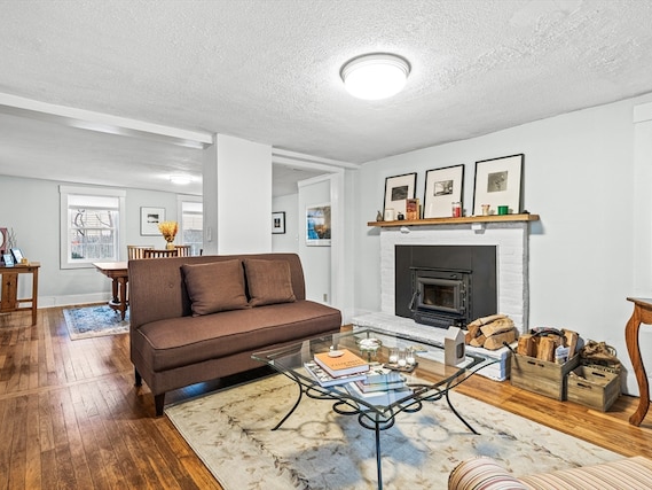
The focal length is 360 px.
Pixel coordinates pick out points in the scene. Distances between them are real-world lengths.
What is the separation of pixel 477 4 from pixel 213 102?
6.37 feet

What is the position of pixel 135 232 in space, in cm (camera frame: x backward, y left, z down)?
(-715, 375, -25)

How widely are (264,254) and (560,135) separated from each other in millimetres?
2914

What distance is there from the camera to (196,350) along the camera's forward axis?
2426 millimetres

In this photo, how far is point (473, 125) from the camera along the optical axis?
3340 millimetres

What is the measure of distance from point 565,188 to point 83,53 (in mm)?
3619

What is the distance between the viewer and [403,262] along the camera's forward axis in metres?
4.31

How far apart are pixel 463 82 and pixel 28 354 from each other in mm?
4685

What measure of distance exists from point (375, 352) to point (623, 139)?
8.23 feet

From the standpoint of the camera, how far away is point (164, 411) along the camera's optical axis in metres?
2.43

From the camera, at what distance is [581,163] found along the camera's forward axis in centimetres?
296

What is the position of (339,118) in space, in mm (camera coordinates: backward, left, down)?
(-3167, -121, -1108)

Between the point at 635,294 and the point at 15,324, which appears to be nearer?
the point at 635,294

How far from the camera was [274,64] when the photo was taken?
219 cm

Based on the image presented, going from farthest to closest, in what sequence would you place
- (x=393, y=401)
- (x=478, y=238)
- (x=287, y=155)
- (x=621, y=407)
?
1. (x=287, y=155)
2. (x=478, y=238)
3. (x=621, y=407)
4. (x=393, y=401)

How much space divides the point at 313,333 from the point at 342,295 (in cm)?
208

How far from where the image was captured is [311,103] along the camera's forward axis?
9.23 feet

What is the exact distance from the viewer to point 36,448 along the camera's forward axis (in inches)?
79.4

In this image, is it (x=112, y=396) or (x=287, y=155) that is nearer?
(x=112, y=396)

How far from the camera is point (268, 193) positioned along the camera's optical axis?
3960mm

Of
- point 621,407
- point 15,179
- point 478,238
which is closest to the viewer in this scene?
point 621,407

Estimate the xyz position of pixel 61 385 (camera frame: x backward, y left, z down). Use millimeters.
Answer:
(-2897, 2110, 1115)

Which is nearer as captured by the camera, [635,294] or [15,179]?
[635,294]
